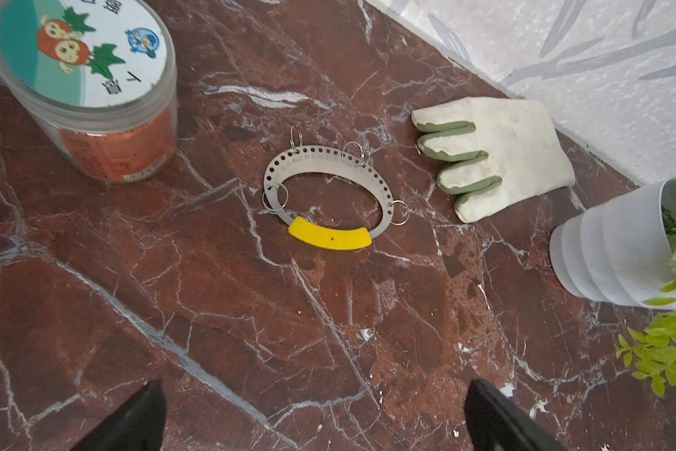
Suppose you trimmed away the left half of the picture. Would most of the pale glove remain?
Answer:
Yes.
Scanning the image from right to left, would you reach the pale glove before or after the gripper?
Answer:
Before.
